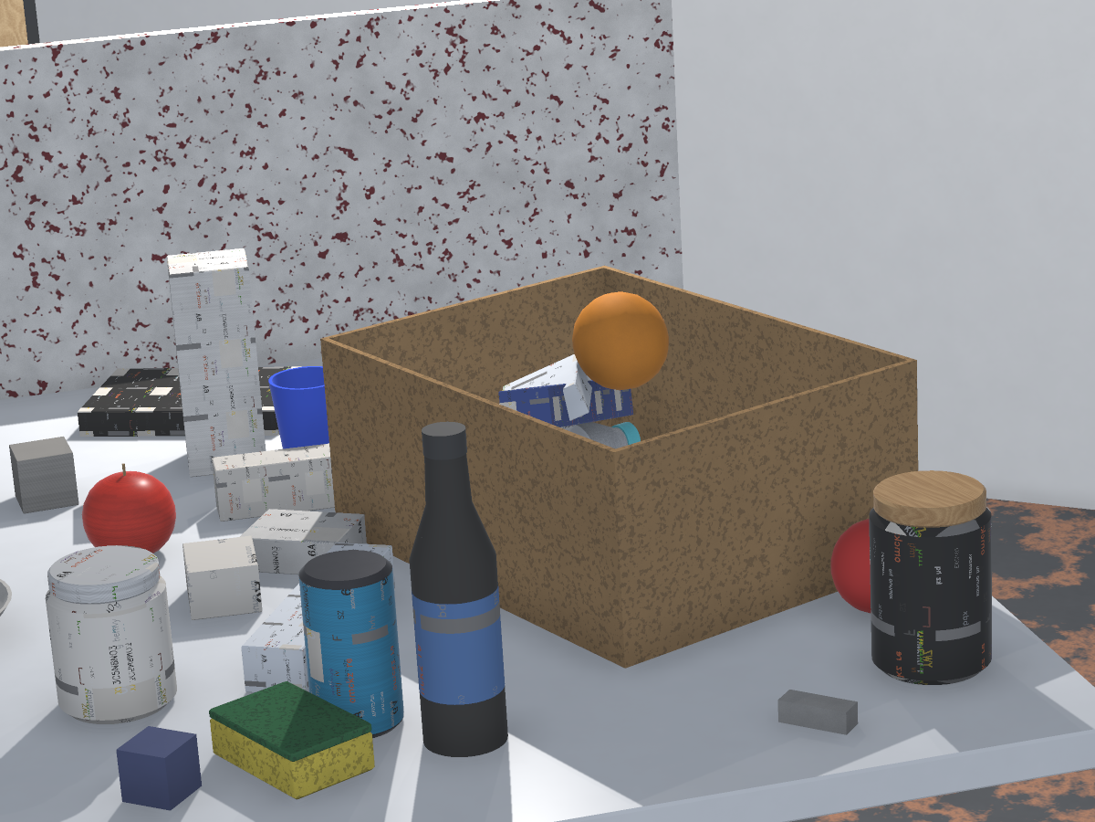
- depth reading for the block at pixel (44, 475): 2.4 m
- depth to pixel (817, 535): 2.1 m
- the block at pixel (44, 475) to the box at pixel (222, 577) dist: 0.3 m
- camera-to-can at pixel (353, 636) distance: 1.9 m
